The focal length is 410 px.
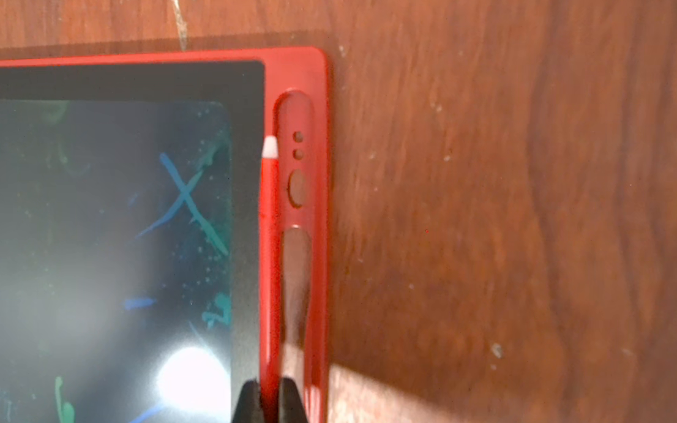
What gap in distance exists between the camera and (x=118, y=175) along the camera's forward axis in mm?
110

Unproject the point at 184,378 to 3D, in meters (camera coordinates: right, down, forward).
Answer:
(-0.045, 0.044, 0.118)

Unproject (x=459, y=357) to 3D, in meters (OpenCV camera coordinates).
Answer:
(0.026, 0.029, 0.099)

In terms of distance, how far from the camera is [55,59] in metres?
0.108

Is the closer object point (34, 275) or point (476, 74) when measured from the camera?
point (476, 74)

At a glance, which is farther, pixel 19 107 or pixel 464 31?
pixel 19 107

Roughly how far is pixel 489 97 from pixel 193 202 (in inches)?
2.92

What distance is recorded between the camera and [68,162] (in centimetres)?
11.3

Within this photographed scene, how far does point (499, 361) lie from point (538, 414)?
0.012m

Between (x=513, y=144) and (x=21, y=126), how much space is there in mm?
138

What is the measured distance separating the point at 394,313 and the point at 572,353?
3.5cm

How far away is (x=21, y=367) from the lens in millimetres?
134

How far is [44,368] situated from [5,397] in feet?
0.086

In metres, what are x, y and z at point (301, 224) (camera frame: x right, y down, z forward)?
(-0.010, 0.003, 0.100)

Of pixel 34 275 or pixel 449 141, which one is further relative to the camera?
pixel 34 275

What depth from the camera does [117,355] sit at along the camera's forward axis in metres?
0.122

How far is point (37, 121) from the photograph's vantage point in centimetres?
11.3

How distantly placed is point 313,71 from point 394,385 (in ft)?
0.234

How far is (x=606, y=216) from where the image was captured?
88 millimetres

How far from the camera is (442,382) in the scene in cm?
10.1

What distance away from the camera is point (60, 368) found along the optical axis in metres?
0.129
